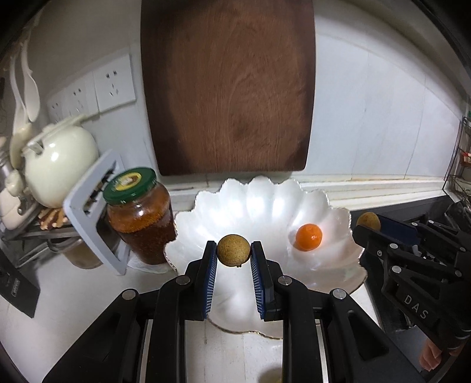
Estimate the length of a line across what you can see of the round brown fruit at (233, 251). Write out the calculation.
Actual size ≈ 2.1 cm
Edges: (233, 234), (233, 267)
Size in pixels = 267 - 234 = 33 px
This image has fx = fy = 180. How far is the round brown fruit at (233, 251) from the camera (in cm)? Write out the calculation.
Distance = focal length × actual size / size in pixels = 180 × 2.1 / 33 = 11.5 cm
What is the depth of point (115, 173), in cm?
28.0
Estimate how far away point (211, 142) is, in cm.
28.1
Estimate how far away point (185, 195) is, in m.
0.36
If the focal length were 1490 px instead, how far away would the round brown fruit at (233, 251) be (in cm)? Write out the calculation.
Distance = focal length × actual size / size in pixels = 1490 × 2.1 / 33 = 94.8 cm
